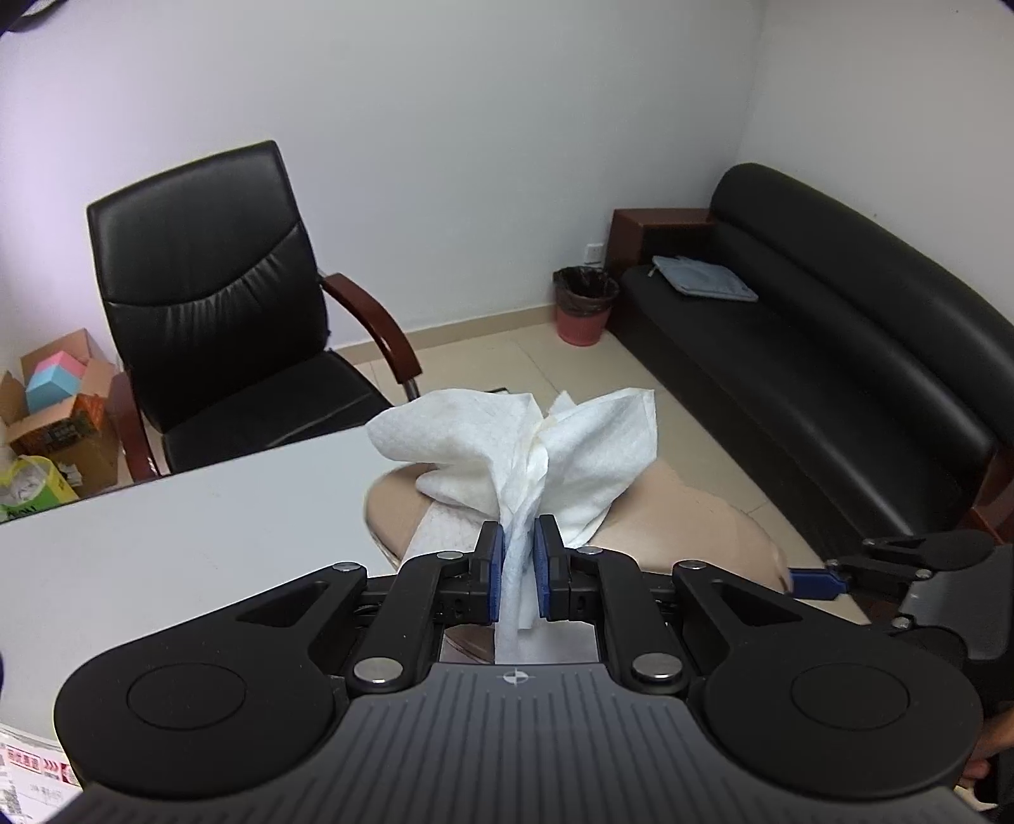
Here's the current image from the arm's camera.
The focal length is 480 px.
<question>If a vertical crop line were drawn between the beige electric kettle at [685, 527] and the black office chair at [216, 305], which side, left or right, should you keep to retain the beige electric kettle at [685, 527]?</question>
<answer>Right.</answer>
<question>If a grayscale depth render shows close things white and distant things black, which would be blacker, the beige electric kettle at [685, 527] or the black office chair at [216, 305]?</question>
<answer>The black office chair.</answer>
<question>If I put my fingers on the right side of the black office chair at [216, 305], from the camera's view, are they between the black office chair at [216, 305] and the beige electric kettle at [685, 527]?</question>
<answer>Yes.</answer>
